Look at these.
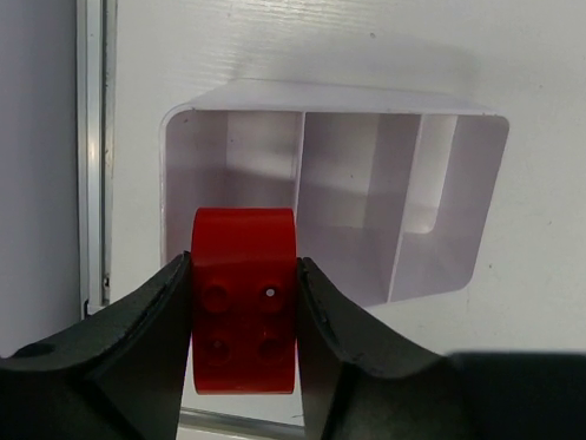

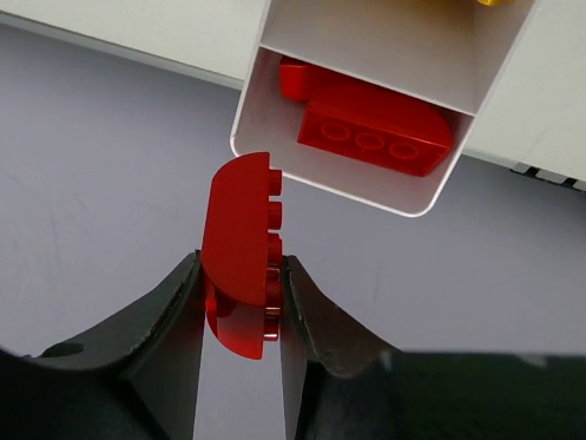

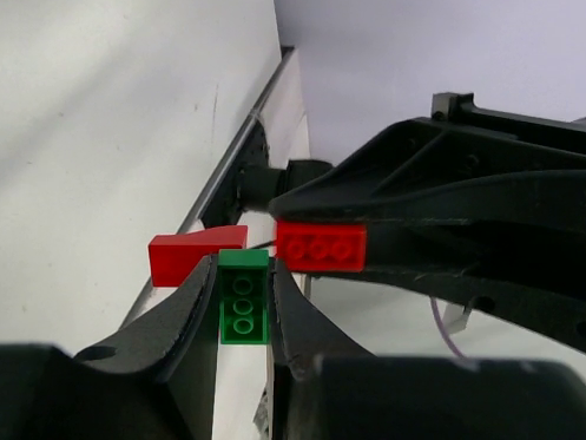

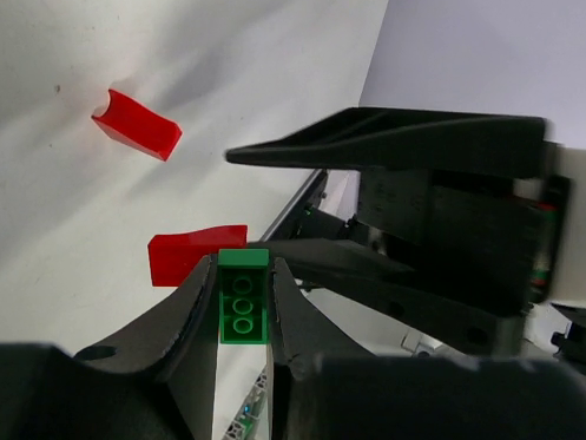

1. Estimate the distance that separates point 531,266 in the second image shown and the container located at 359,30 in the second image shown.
24.5cm
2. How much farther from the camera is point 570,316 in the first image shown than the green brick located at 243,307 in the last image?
18.8cm
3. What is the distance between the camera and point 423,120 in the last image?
19.6cm
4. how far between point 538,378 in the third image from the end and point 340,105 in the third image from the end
17.4cm
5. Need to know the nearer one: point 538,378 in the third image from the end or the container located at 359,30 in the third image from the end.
Point 538,378 in the third image from the end
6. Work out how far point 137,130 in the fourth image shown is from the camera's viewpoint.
19.4cm
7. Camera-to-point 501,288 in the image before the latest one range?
17.1cm
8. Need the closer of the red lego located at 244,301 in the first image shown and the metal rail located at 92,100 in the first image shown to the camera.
The red lego
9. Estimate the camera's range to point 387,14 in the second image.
21.0cm
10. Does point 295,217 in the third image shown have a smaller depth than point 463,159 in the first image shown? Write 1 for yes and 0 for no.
1
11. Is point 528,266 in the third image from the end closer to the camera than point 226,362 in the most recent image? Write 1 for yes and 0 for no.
1
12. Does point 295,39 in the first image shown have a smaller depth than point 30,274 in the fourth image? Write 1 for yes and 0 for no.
0
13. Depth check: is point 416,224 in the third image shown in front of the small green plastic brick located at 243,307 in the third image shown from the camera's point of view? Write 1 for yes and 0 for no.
0
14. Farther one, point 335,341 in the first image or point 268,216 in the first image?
Point 268,216 in the first image
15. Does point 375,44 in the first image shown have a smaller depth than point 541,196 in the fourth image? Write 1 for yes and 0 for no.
0
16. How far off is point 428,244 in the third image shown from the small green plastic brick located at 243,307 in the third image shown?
7.7cm
